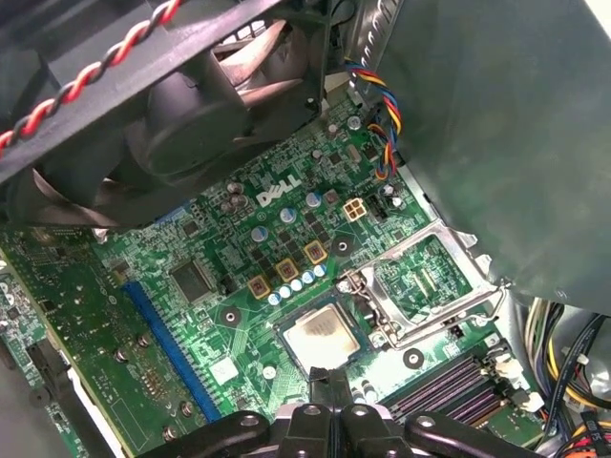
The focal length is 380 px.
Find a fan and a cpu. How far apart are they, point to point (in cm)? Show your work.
Fan: at (211, 106), depth ≈ 10.6 cm
Cpu: at (324, 334), depth ≈ 20.8 cm
Gap across the image ≈ 9.8 cm
Depth gap = 20.8 - 10.6 = 10.2 cm
Total distance = √(gap across the image² + depth gap²) = √(9.8² + 10.2²) = 14.1 cm
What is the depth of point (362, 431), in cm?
9.8
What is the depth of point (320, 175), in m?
0.216
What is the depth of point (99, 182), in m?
0.118
